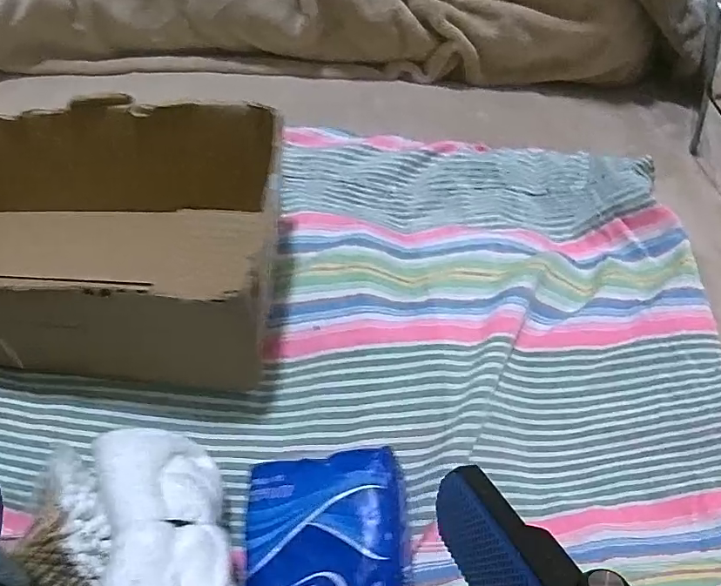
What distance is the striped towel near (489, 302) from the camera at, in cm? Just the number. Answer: 26
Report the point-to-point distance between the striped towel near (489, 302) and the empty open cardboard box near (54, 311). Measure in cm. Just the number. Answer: 19
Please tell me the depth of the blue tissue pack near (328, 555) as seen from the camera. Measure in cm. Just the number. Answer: 16
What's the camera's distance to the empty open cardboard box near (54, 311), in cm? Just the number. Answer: 17
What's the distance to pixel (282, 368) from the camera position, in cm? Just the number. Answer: 23
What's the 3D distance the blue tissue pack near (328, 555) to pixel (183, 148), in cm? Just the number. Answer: 20
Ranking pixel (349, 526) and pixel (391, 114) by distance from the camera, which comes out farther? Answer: pixel (391, 114)
